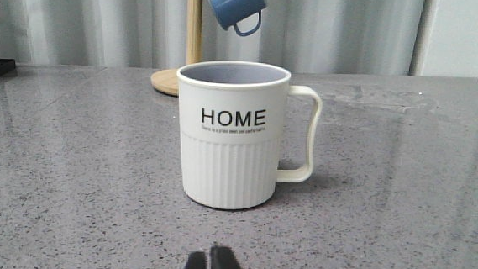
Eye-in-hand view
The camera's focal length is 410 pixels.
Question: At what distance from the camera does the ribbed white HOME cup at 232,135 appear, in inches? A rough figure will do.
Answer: 11

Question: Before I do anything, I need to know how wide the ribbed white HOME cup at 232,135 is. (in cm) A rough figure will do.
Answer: 10

